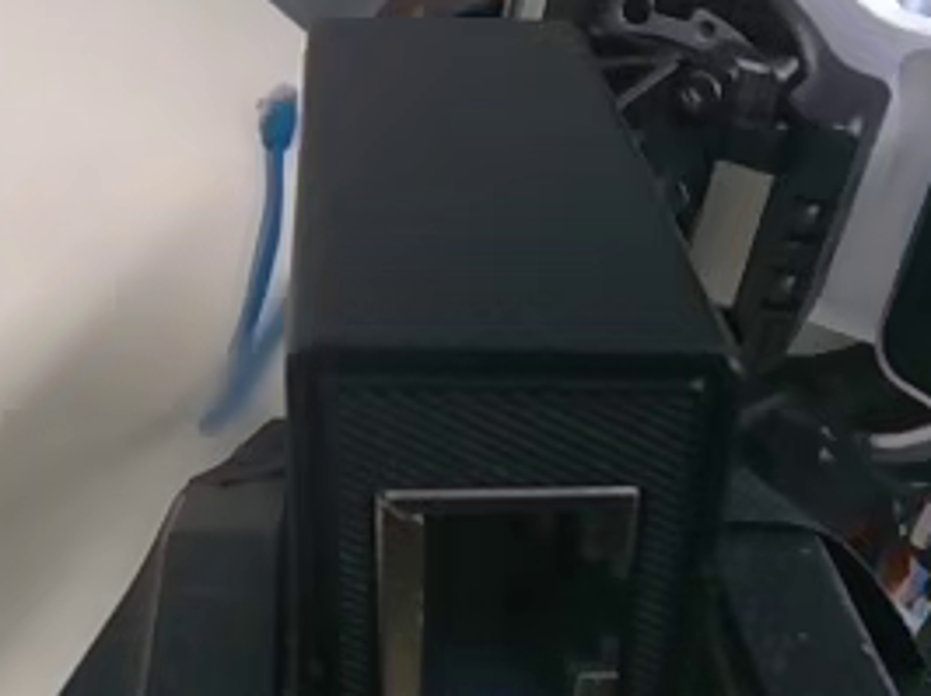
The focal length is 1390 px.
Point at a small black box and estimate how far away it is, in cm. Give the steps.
Position in the image: (516, 361)
Edges: (299, 575), (694, 575)
Size in pixels = 694 − 299 = 395 px
Real size ≈ 2.0 cm
Distance from the camera = focal length × real size ÷ size in pixels = 1390 × 2.0 ÷ 395 = 7.0 cm
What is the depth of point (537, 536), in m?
0.070
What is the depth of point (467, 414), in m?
0.067
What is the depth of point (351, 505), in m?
0.069
